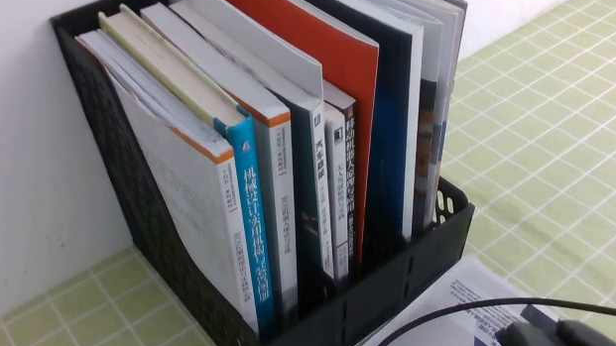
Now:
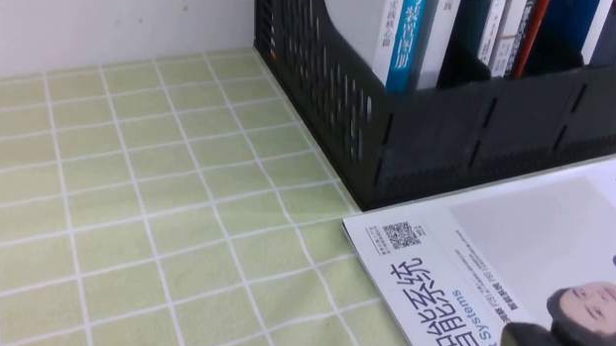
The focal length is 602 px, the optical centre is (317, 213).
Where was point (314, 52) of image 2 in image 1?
[190, 279]
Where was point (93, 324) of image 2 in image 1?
out of view
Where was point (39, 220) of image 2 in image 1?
out of view
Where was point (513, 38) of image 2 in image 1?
[346, 242]
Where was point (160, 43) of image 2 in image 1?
[48, 279]
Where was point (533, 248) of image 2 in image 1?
out of view
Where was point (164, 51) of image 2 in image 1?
[53, 282]
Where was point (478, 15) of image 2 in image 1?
[313, 244]
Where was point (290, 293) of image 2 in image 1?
out of view
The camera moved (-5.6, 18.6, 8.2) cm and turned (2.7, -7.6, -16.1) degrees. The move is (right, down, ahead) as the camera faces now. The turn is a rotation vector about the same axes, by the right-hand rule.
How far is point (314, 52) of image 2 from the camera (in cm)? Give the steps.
In image 1: (190, 279)
Lens distortion: small
Corrected for the turn = (190, 279) rotated by (-2.7, 7.6, 16.1) degrees = (253, 280)
Shift in y = 280 - 52 = 228 px
Pixels from centre = 280 - 213 = 67 px
Depth = (focal length * move down - pixels from centre * move ahead) / shift = (602 * 18.6 - 67 * 8.2) / 228 = (11197.2 - 549.4) / 228 = 10647.8 / 228 = 46.7 cm
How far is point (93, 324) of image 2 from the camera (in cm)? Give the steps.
In image 1: out of view, so can't triangulate
Depth by eye ~ 34.7 cm
